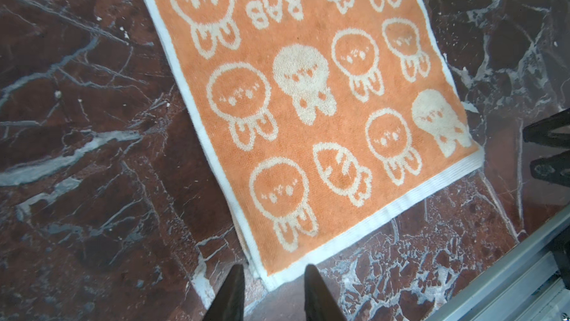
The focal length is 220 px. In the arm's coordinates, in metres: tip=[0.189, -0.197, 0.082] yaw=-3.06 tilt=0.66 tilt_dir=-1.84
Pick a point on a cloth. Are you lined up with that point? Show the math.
Cloth: at (313, 78)
Where the gripper would land if it went straight down: (248, 243)
Error right in the image ≈ 0.056 m
Error up in the image ≈ 0.127 m
Image right, in the arm's axes = (cos(yaw), sin(yaw)) = (cos(-3.06), sin(-3.06)) = (-0.997, -0.082)
Image up, in the arm's axes = (-sin(yaw), cos(yaw)) = (0.082, -0.997)
Move = error right × image right + error up × image up = 0.056 × (-0.997, -0.082) + 0.127 × (0.082, -0.997) = (-0.045, -0.131) m
Target = tip + move = (0.189, -0.197) + (-0.045, -0.131) = (0.144, -0.328) m
Length of the move = √((-0.045)² + (-0.131)²) = 0.139 m
Lined up (within 0.02 m)? 0.139 ≥ 0.02, so no
